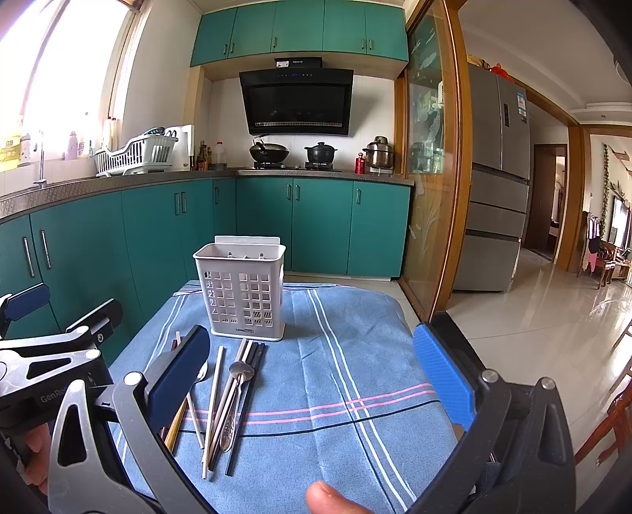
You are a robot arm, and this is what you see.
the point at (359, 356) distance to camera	37.9 centimeters.
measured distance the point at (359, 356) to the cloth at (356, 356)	0.6 centimeters.
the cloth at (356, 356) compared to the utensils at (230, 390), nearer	The utensils.
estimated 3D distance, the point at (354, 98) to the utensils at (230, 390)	229.0 centimeters.
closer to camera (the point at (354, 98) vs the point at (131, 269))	The point at (131, 269).
